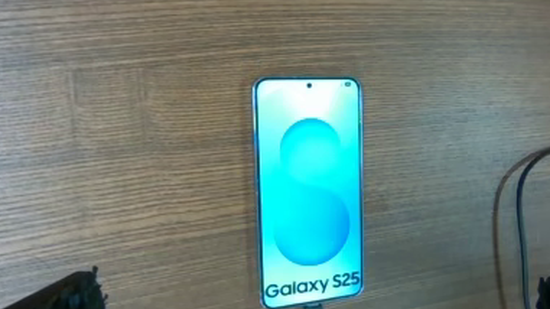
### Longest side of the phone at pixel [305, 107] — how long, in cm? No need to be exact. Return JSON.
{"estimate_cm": 14}

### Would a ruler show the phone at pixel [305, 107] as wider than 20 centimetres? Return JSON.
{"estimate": false}

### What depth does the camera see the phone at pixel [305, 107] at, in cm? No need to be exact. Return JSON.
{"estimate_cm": 29}

